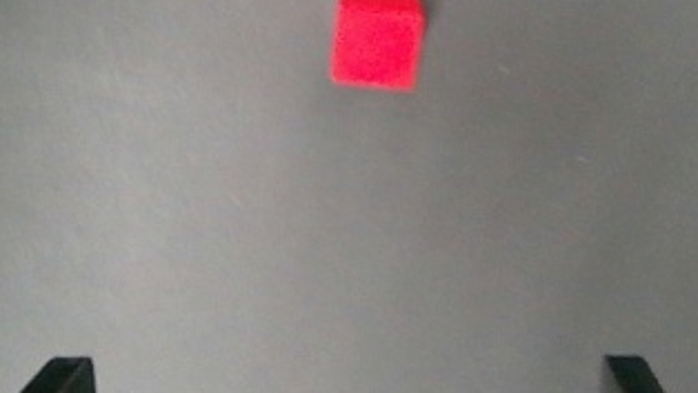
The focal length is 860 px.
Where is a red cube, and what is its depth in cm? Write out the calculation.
Position in the image: (379, 27)
Edges: (337, 31), (421, 40)
Size in the image = sqrt((421 - 337)^2 + (40 - 31)^2) = 84 px
True size: about 3.5 cm
Distance from the camera = focal length * true size / size in the image = 860 * 3.5 / 84 = 35.8 cm
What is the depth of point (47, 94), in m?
0.406
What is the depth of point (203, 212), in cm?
43.6
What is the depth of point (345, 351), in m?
0.478
